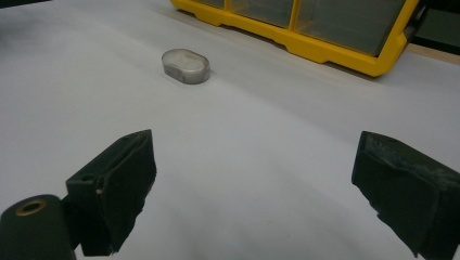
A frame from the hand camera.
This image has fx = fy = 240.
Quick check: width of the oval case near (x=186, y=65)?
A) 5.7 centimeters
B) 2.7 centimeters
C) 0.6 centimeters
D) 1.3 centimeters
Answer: A
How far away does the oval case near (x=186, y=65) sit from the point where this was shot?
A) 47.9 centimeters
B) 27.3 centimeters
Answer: B
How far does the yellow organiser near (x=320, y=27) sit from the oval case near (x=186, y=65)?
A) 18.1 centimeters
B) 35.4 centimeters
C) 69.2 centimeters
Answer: A
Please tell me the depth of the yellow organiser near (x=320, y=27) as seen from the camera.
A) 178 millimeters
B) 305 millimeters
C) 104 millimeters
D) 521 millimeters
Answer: B
